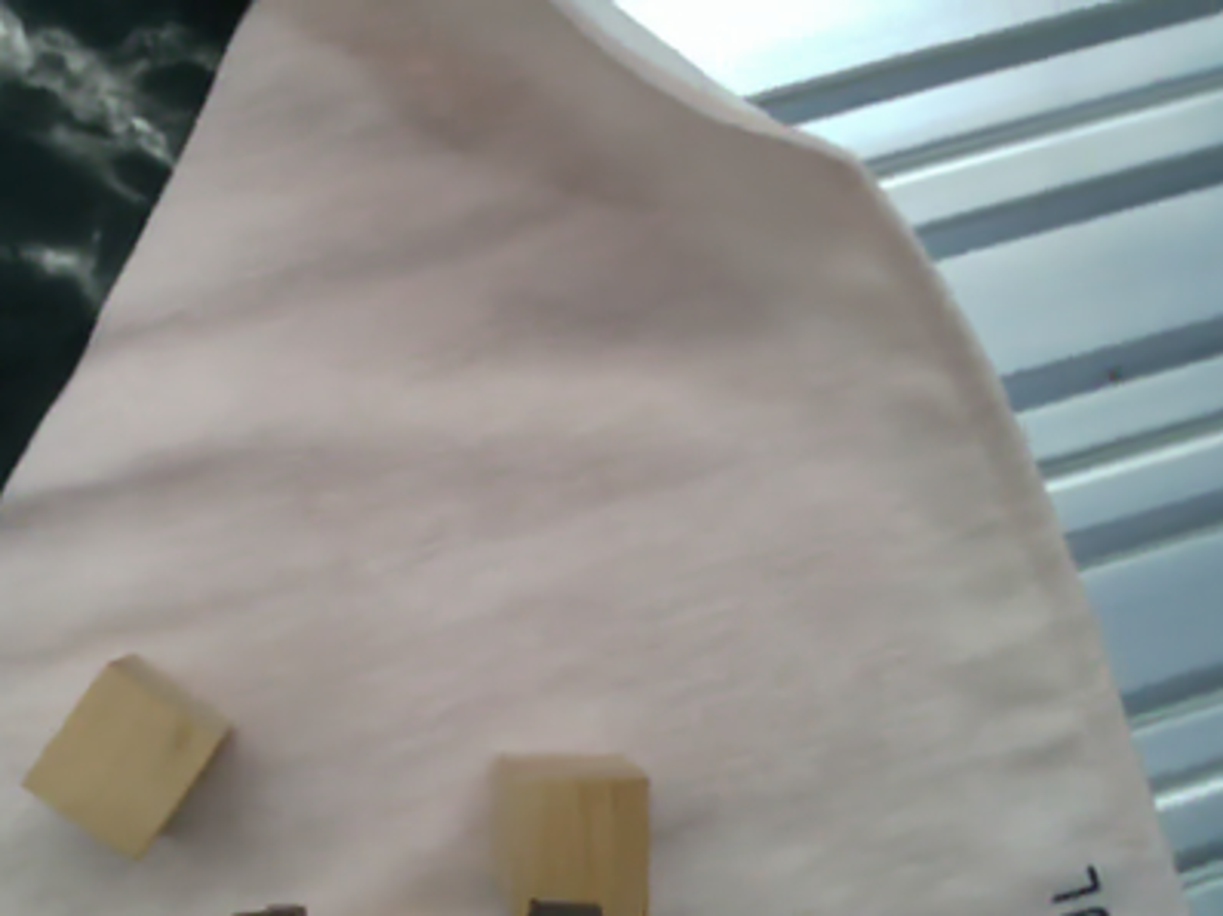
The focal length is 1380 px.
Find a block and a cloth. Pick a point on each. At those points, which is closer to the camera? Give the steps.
Block: at (136, 742), depth ≈ 28.5 cm
Cloth: at (526, 465), depth ≈ 31.9 cm
Depths: 28.5 < 31.9
Answer: block
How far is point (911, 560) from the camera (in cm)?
32.2
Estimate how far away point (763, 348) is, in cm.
32.1
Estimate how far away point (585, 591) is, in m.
0.319
